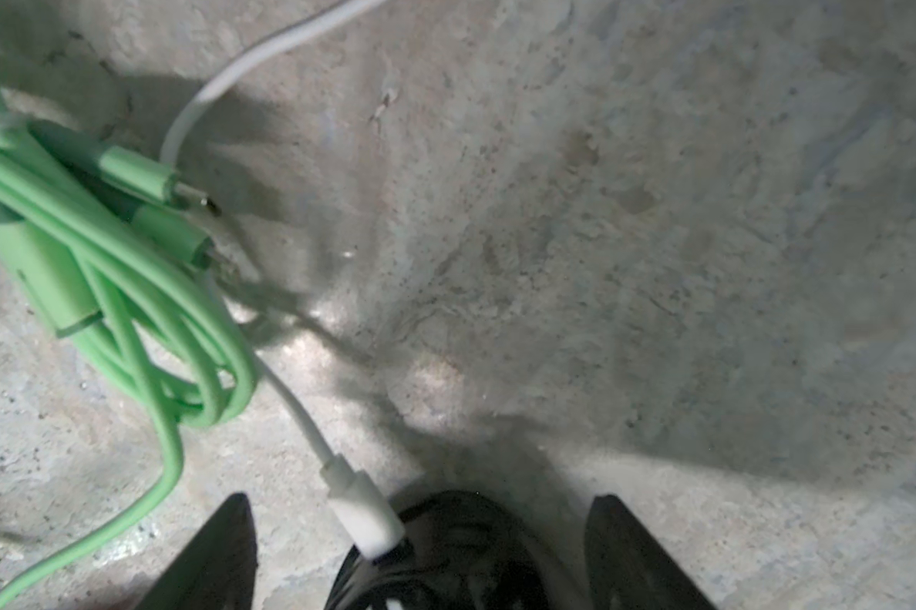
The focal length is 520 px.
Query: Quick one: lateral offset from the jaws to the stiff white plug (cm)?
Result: 1.1 centimetres to the left.
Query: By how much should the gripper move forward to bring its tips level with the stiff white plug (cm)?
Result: 0.8 centimetres.
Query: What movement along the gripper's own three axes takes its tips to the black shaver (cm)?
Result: 0.2 centimetres to the right, 1.3 centimetres down, 0.6 centimetres back.
